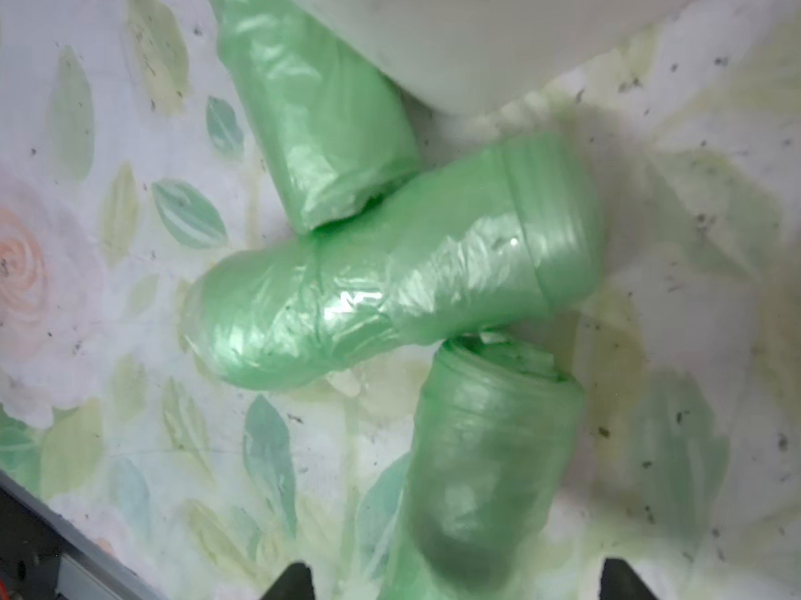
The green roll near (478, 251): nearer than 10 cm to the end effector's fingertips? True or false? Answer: true
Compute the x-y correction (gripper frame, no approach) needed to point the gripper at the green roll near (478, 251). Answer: 0.4 cm to the right, 5.7 cm up
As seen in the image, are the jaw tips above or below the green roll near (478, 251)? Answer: below
